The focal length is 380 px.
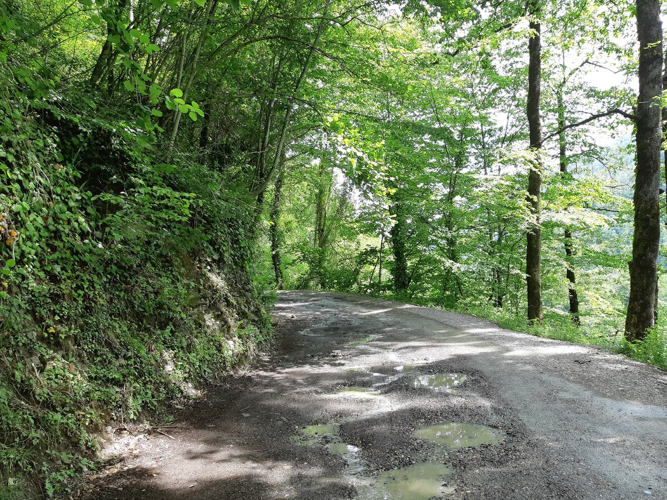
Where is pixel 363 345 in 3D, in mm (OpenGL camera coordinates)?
(654, -2070, -8117)

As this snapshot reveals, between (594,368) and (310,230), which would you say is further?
(310,230)

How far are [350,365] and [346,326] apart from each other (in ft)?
11.7

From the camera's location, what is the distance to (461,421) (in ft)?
13.8

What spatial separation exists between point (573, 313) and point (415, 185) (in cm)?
980

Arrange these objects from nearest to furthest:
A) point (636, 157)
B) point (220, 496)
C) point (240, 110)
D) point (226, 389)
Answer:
point (220, 496), point (226, 389), point (636, 157), point (240, 110)

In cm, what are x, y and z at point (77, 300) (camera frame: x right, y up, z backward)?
(-288, -57, -423)

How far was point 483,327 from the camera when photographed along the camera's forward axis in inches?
375

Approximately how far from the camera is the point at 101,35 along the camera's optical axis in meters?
7.79

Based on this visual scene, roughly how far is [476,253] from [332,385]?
451 inches

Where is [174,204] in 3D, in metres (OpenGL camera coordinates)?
(-2.21, 0.64, -5.21)

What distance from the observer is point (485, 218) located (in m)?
16.4

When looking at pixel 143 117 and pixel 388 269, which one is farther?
pixel 388 269

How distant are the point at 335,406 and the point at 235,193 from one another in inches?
183

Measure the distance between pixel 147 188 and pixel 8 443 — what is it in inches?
118

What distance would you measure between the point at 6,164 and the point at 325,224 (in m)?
22.8

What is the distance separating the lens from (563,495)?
285cm

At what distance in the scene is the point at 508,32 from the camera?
29.8 feet

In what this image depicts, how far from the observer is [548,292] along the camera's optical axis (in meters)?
18.0

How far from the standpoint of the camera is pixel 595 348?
7.27 m

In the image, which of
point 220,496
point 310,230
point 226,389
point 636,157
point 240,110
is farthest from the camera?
point 310,230

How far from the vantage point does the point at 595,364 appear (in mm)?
6000

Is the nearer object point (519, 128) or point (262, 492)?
point (262, 492)
